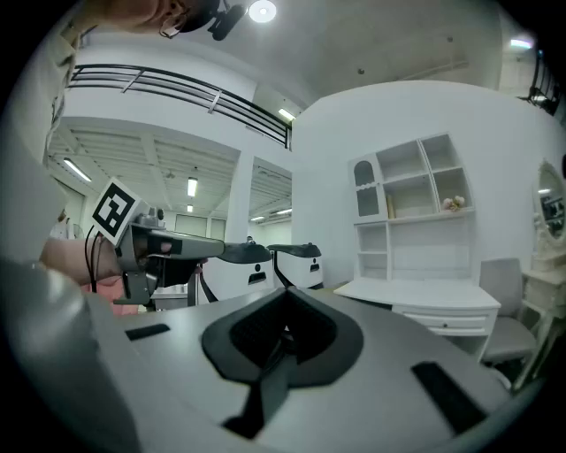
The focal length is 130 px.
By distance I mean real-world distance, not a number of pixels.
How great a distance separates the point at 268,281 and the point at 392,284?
956mm

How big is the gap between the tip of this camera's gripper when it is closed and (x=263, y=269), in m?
0.87

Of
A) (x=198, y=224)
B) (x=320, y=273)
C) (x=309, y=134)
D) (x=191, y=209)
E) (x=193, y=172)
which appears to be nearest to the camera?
(x=320, y=273)

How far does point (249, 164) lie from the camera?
1.80 meters

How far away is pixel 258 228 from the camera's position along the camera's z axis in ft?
19.98

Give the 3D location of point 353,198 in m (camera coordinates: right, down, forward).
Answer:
(0.617, -0.236, 1.142)

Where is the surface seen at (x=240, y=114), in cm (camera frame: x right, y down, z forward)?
(-86.5, -206.2, 201.9)

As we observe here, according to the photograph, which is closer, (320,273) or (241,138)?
(320,273)

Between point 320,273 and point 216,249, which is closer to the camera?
point 216,249

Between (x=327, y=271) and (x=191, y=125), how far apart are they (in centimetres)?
258.8

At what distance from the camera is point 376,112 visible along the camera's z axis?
1.16 metres

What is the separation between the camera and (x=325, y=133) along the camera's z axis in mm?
1809

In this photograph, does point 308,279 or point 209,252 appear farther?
point 308,279

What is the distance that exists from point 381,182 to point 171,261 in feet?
4.29

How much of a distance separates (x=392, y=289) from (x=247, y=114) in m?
3.27

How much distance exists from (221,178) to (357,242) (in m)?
3.06

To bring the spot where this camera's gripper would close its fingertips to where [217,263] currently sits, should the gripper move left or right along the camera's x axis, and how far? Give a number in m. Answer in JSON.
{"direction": "left", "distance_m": 0.430}

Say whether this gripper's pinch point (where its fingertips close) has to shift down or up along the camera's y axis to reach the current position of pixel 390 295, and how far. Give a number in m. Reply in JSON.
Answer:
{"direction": "down", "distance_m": 0.378}

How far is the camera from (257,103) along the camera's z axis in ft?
9.70

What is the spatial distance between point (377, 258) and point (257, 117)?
10.523 ft

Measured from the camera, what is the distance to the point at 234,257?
2.694 ft

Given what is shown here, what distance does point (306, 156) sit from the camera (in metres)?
2.09

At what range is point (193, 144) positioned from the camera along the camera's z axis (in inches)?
58.95

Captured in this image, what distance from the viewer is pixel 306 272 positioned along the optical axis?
1.20 meters

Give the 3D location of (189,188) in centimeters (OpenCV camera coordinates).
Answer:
(-230.1, -86.6, 272.5)

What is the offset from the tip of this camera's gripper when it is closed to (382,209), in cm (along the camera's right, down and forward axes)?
(77.9, -17.4, 82.7)

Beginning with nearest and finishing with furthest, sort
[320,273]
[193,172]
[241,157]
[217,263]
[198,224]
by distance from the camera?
[217,263]
[320,273]
[241,157]
[193,172]
[198,224]
